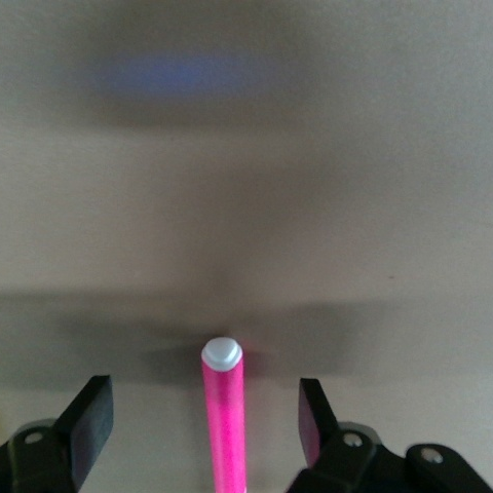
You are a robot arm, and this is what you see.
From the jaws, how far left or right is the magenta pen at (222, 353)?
right by 0.6 centimetres
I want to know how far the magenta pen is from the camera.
roughly 15.0 centimetres
